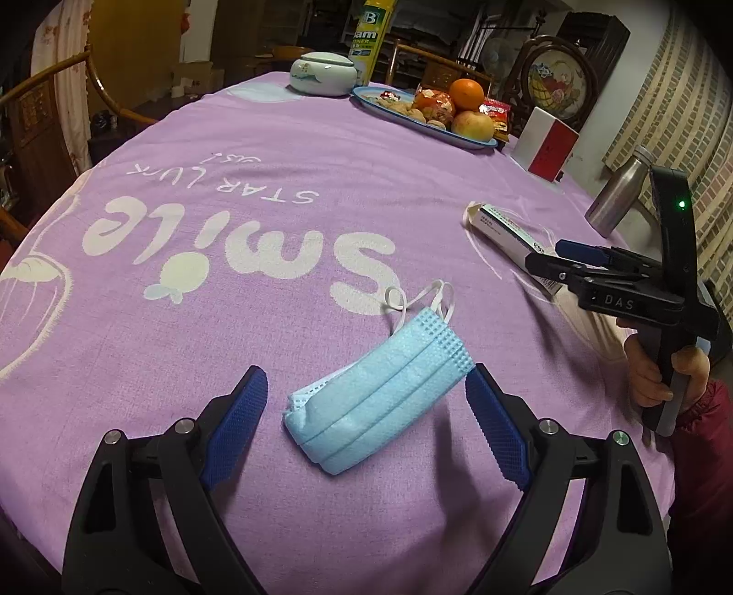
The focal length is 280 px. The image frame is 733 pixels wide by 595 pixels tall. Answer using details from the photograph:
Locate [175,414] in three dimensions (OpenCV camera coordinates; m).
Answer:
(-0.081, 0.051, 0.091)

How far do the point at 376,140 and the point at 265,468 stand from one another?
35.6cm

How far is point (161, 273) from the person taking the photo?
0.429ft

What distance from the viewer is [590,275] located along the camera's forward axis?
0.502 ft

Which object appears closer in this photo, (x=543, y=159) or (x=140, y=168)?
(x=140, y=168)

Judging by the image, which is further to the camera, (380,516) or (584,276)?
(584,276)

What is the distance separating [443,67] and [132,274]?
149.6 cm

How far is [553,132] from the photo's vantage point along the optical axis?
1.324ft

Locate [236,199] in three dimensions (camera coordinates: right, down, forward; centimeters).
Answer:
(-9.7, -7.0, 18.6)

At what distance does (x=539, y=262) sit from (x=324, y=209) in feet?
0.570

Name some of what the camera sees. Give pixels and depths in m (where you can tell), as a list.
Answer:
- crumpled blue face mask (380, 394): 0.098 m
- steel bottle (619, 192)
- box (504, 234): 0.220 m

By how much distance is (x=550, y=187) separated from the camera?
46.7cm

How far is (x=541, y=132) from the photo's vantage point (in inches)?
16.81

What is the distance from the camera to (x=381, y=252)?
0.612 ft

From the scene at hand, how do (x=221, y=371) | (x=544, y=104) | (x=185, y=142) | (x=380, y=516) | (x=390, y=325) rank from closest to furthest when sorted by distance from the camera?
(x=380, y=516)
(x=221, y=371)
(x=390, y=325)
(x=185, y=142)
(x=544, y=104)

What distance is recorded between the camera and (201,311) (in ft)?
0.412

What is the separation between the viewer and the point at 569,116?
0.463m

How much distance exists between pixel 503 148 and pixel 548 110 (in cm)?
17.3
